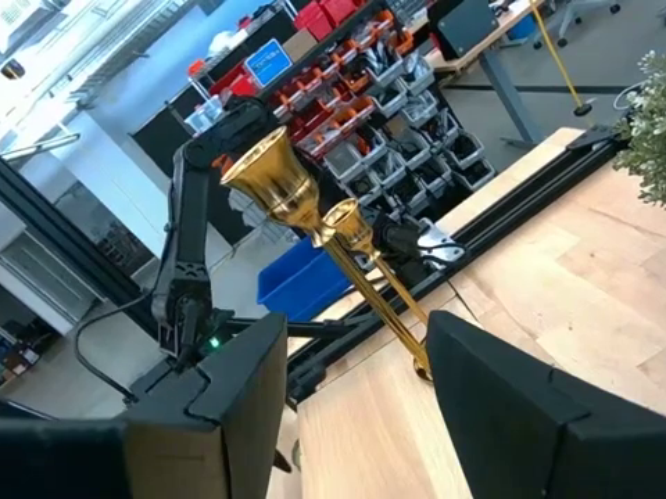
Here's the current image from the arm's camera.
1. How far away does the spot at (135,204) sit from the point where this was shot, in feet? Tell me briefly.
In camera coordinates, the spot at (135,204) has a depth of 16.4 feet.
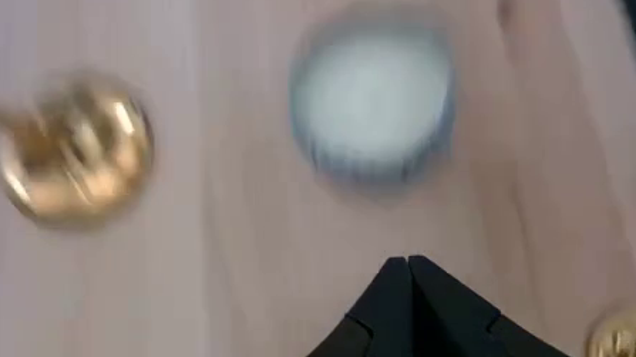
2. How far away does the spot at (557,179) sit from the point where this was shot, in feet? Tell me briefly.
In camera coordinates, the spot at (557,179) has a depth of 1.0 feet.
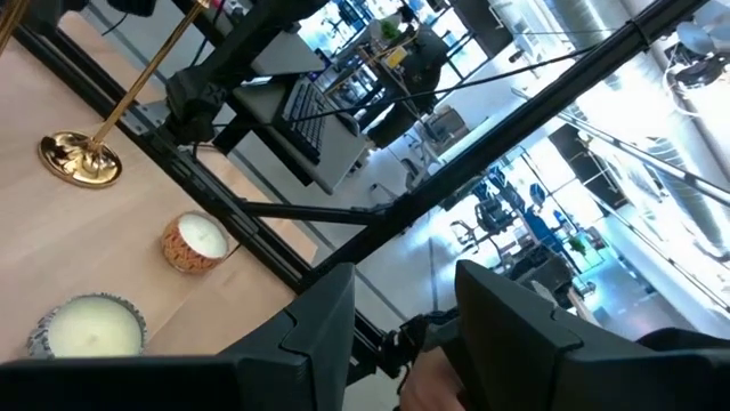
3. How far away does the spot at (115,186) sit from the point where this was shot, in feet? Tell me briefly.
In camera coordinates, the spot at (115,186) has a depth of 1.2 feet.
